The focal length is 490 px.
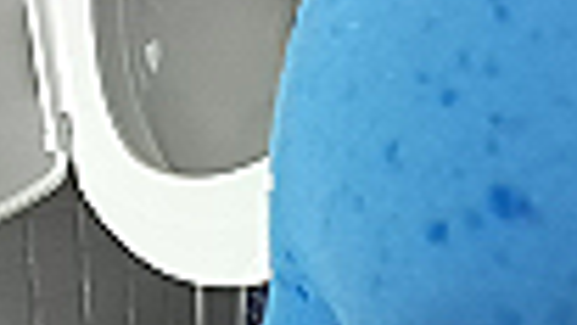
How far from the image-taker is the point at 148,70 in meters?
0.512

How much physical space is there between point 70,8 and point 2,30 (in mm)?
76

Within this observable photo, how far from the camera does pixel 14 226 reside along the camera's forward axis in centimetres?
82.9

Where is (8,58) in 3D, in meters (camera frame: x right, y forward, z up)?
(-0.276, 0.510, 0.103)

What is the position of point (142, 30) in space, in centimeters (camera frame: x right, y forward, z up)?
(-14.5, 50.5, 13.3)

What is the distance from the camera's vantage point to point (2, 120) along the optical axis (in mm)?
515

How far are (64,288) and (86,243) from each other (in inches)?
3.34

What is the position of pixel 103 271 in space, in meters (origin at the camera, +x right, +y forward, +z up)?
(-0.341, 0.949, -0.204)

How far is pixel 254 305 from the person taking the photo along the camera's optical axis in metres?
1.137

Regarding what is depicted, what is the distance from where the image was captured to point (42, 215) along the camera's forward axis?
0.852 metres

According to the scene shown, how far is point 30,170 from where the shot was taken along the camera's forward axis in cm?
52.7

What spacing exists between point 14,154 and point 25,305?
45.8 cm

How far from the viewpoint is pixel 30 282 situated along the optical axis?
2.845ft

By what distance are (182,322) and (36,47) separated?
2.450 ft

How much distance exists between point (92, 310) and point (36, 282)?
12.5 centimetres

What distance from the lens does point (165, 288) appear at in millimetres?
1045

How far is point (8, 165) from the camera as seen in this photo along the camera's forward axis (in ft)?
1.705
